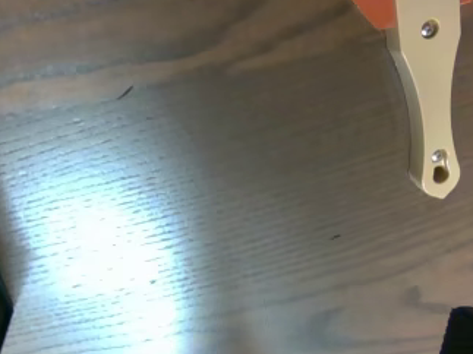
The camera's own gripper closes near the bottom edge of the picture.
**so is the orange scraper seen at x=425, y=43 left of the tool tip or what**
No

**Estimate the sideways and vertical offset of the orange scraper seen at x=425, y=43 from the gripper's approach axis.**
Right 0.109 meters, up 0.030 meters.

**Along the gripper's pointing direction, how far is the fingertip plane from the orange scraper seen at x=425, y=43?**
Roughly 0.180 meters.

